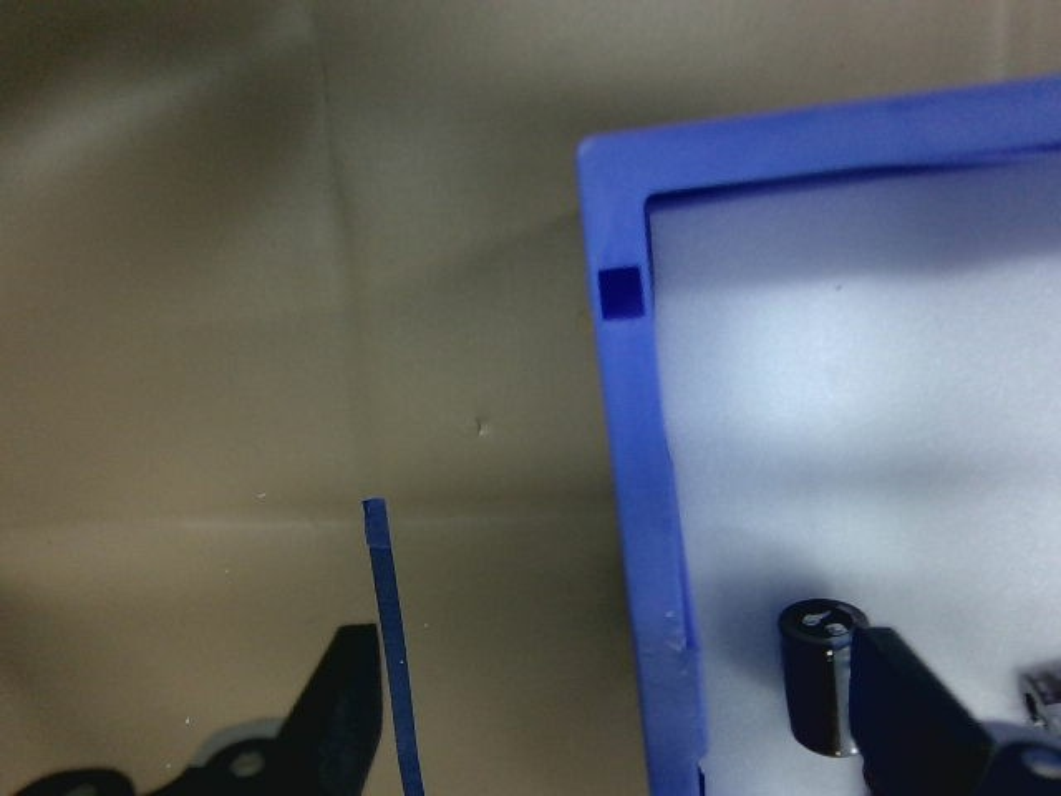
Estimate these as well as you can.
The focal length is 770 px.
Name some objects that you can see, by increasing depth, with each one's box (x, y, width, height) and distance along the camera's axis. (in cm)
- black cylindrical capacitor: [778, 599, 91, 159], 25.3 cm
- blue tape strip: [363, 499, 61, 297], 31.6 cm

